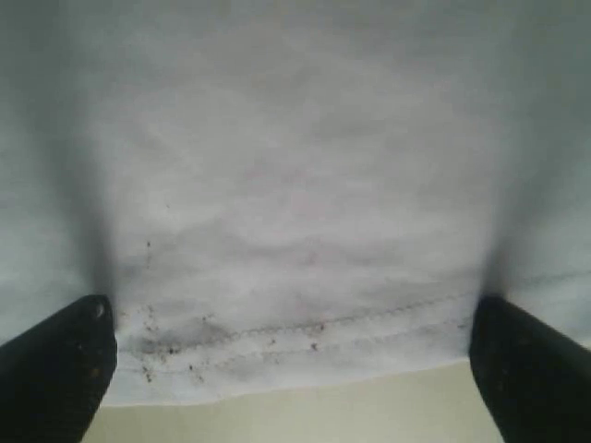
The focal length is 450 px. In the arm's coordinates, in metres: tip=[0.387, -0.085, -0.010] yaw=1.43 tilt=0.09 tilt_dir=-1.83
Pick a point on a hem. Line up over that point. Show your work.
Hem: pixel (278, 342)
Going straight down, the gripper lands at: (293, 316)
Gap right in the picture ≈ -0.004 m
Gap up in the picture ≈ -0.009 m
Picture right, in the arm's axes = (cos(yaw), sin(yaw)) = (cos(1.43), sin(1.43)) = (0.140, 0.990)
Picture up, in the arm's axes = (-sin(yaw), cos(yaw)) = (-0.990, 0.140)
Move = gap right × picture right + gap up × picture up = -0.004 × (0.140, 0.990) + (-0.009) × (-0.990, 0.140) = (0.008, -0.005) m
Goal = tip + move = (0.387, -0.085) + (0.008, -0.005) = (0.395, -0.090) m
Length of the move = √(0.008² + (-0.005)²) = 0.009 m
Lined up before the move (within 0.02 m)? 0.009 < 0.02, so yes
